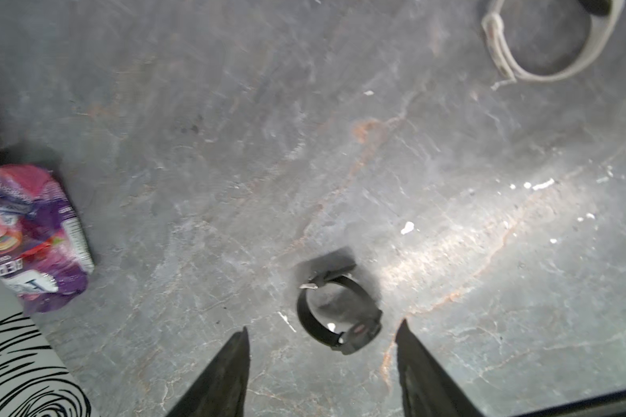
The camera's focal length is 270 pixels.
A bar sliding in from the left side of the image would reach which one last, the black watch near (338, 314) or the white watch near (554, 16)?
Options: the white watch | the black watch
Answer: the white watch
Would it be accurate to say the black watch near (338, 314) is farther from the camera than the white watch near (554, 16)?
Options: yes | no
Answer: yes
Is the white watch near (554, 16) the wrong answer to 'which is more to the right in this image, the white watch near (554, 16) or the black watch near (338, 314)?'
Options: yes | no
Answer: no
